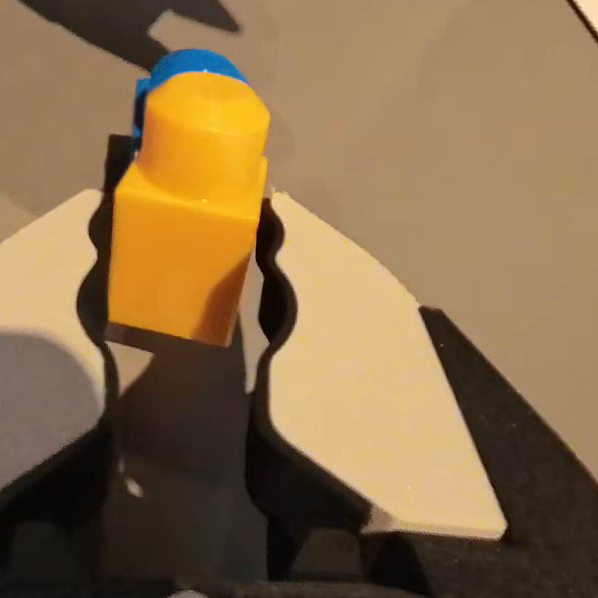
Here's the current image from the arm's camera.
(1) am i right that the orange block located at (185, 253) is further from camera than pixel (295, 333)
Answer yes or no.
Solution: yes
(2) Which one is closer up, pixel (592, 363) or pixel (468, 369)?
Solution: pixel (468, 369)
(3) Tell me the distance from the camera to pixel (9, 364). (Unit: meters)
Solution: about 0.075 m
